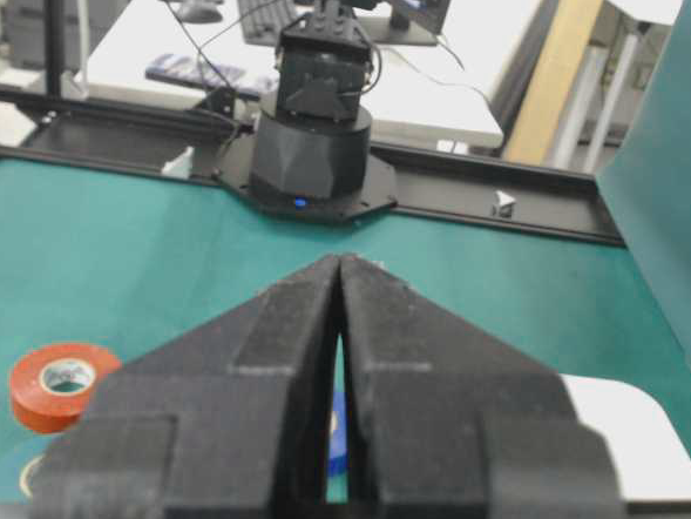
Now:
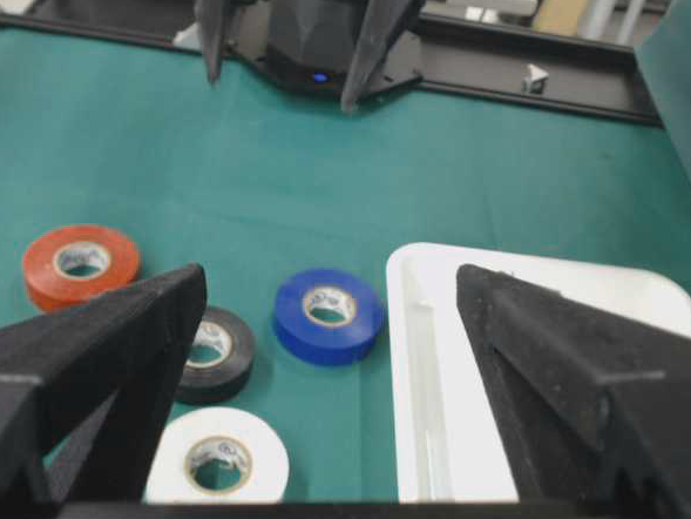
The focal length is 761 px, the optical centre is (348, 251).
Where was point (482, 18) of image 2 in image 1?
[453, 149]
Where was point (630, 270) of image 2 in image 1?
[601, 381]
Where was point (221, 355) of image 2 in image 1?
hidden
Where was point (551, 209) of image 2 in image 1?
[524, 324]
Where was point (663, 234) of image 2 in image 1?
[632, 347]
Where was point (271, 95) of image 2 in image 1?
[254, 220]
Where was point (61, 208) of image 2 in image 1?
[50, 326]
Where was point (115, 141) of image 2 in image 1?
[104, 263]
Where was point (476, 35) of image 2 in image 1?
[448, 165]
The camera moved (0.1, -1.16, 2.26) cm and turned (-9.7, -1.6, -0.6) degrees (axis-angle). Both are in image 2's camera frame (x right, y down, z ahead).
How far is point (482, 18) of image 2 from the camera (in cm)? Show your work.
In image 1: (453, 149)
Lens distortion: small
With the camera's turn undone = (453, 149) rotated by (9.7, 1.6, 0.6) degrees = (481, 14)
Disparity in y = 14 − 18 = -4 px, too small to triangulate
Estimated depth ≈ 121.6 cm
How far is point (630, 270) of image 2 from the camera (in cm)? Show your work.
In image 1: (601, 381)
Lens distortion: small
With the camera's turn undone = (601, 381) rotated by (9.7, 1.6, 0.6) degrees = (620, 254)
Disparity in y = 254 − 270 = -16 px
Pixels from centre = 254 − 251 = 3 px
Depth = (focal length × move down − pixels from centre × move ahead) / disparity = (761 × (-1.16) − 3 × 2.26) / (-16) = (-882.76 − 6.78) / (-16) = -889.54 / (-16) = 55.6 cm
